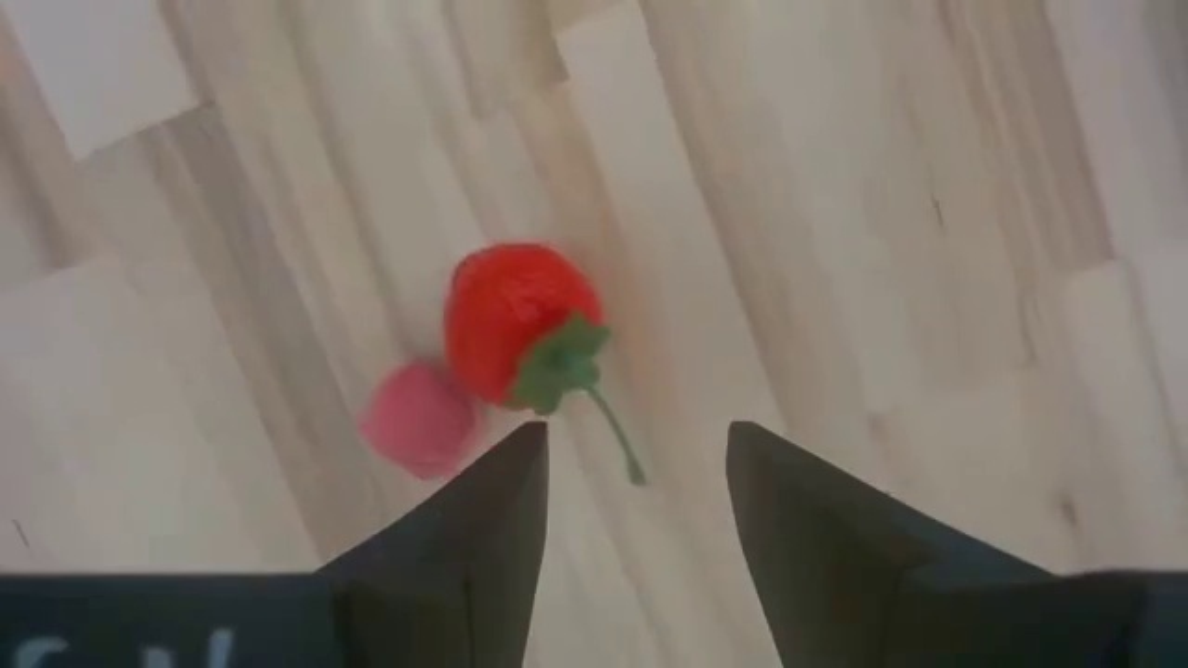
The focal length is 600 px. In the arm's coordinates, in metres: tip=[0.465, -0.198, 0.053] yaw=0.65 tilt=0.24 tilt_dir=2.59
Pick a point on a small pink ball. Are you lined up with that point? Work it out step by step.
Small pink ball: pixel (418, 420)
Spot straight below the gripper: (646, 375)
Gap right in the image ≈ -0.059 m
Gap up in the image ≈ -0.010 m
Image right, in the arm's axes = (cos(yaw), sin(yaw)) = (cos(0.65), sin(0.65)) = (0.796, 0.605)
Image up, in the arm's axes = (-sin(yaw), cos(yaw)) = (-0.605, 0.796)
Move = gap right · image right + gap up · image up = -0.059 · (0.796, 0.605) + (-0.010) · (-0.605, 0.796) = (-0.041, -0.044) m
New position = tip + move = (0.465, -0.198) + (-0.041, -0.044) = (0.424, -0.242) m
Length of the move = √((-0.041)² + (-0.044)²) = 0.060 m
Lined up (within 0.02 m)? 0.060 ≥ 0.02, so no
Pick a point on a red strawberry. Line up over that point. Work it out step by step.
Red strawberry: pixel (526, 333)
Spot straight below the gripper: (646, 375)
Gap right in the image ≈ -0.026 m
Gap up in the image ≈ 0.016 m
Image right, in the arm's axes = (cos(yaw), sin(yaw)) = (cos(0.65), sin(0.65)) = (0.796, 0.605)
Image up, in the arm's axes = (-sin(yaw), cos(yaw)) = (-0.605, 0.796)
Move = gap right · image right + gap up · image up = -0.026 · (0.796, 0.605) + 0.016 · (-0.605, 0.796) = (-0.030, -0.003) m
New position = tip + move = (0.465, -0.198) + (-0.030, -0.003) = (0.435, -0.201) m
Length of the move = √((-0.030)² + (-0.003)²) = 0.030 m
Lined up before moving (within 0.02 m)? 0.030 ≥ 0.02, so no
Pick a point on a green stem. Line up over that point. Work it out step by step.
Green stem: pixel (637, 475)
Spot straight below the gripper: (646, 375)
Gap right in the image ≈ -0.002 m
Gap up in the image ≈ -0.029 m
Image right, in the arm's axes = (cos(yaw), sin(yaw)) = (cos(0.65), sin(0.65)) = (0.796, 0.605)
Image up, in the arm's axes = (-sin(yaw), cos(yaw)) = (-0.605, 0.796)
Move = gap right · image right + gap up · image up = -0.002 · (0.796, 0.605) + (-0.029) · (-0.605, 0.796) = (0.016, -0.024) m
New position = tip + move = (0.465, -0.198) + (0.016, -0.024) = (0.481, -0.222) m
Length of the move = √(0.016² + (-0.024)²) = 0.029 m
Lined up before moving (within 0.02 m)? 0.029 ≥ 0.02, so no
